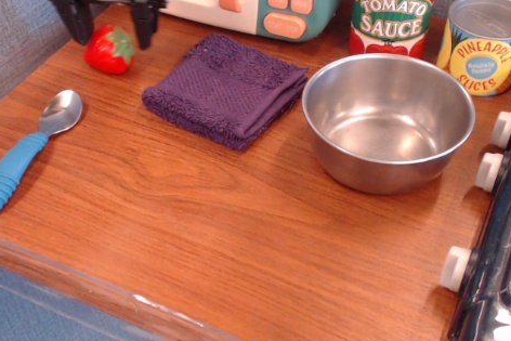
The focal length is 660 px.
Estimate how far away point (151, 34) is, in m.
0.527
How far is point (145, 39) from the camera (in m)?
0.531
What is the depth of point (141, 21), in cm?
51.6
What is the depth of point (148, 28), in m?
0.521
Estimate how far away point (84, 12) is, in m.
0.546
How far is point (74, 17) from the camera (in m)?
0.528
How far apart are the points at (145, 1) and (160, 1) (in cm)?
1.3
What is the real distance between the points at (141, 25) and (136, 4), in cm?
2.0
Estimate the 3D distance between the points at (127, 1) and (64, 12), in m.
0.053
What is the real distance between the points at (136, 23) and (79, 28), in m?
0.055
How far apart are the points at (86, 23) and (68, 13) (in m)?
0.028
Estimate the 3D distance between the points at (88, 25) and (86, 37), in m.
0.011
